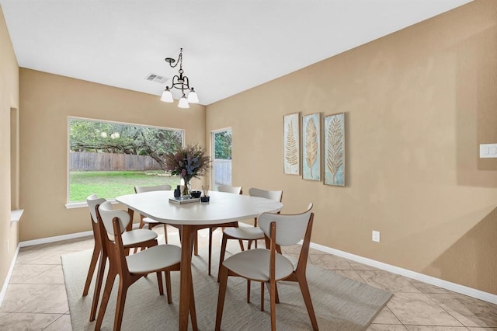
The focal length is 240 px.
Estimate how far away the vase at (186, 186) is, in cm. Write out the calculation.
Opposite edges: (185, 178), (185, 196)
Actual size ≈ 16.6 cm
Size in the image = 196 - 178 = 18 px
Depth = focal length · actual size / size in the image = 240 · 16.6 / 18 = 221.3 cm
